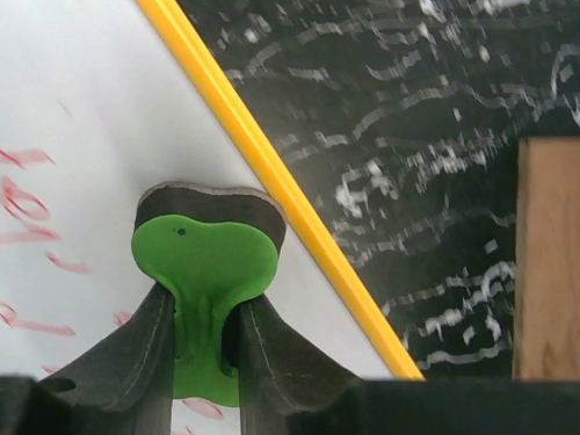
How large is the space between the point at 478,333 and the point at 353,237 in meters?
0.123

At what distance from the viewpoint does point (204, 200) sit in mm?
118

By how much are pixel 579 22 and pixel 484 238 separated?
17.5 cm

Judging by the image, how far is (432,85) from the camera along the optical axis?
0.390 meters

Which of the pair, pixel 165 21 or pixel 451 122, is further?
pixel 451 122

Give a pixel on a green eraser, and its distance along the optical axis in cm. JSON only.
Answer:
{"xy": [203, 260], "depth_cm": 11.6}

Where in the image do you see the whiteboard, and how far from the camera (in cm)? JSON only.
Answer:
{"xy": [23, 173], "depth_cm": 14.6}

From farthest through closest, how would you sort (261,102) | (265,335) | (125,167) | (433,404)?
1. (261,102)
2. (125,167)
3. (265,335)
4. (433,404)

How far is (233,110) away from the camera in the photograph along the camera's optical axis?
0.387 ft

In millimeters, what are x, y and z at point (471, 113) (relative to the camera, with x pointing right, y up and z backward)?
(132, 77, -396)

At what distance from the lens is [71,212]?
5.94 inches

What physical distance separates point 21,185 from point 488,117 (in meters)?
0.346

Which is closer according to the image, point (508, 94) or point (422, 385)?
point (422, 385)

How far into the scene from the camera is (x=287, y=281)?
6.03 inches

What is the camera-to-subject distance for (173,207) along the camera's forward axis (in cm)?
11.3

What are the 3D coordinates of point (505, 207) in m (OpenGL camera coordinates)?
(0.159, 0.008, -0.405)

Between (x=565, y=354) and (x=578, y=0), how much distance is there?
263 millimetres

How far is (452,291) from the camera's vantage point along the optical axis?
40.0 centimetres

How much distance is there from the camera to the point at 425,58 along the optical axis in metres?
0.388
